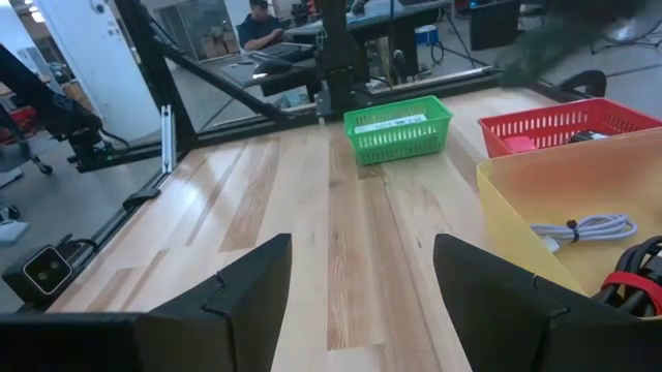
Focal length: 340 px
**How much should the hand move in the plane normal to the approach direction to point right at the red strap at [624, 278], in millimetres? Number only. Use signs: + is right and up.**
(184, -79)

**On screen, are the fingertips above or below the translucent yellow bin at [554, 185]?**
below

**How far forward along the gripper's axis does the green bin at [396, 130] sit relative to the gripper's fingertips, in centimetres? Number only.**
37.6

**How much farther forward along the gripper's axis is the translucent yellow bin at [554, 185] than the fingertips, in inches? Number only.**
8.4

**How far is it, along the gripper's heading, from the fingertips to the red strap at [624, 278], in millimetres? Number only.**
92

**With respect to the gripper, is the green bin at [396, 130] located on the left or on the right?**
right

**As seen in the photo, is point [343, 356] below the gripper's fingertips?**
yes

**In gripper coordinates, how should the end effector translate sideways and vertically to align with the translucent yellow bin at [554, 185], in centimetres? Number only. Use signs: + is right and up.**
(20.8, -5.7)

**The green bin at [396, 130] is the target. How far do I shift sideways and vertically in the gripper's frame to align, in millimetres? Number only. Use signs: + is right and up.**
(79, -35)

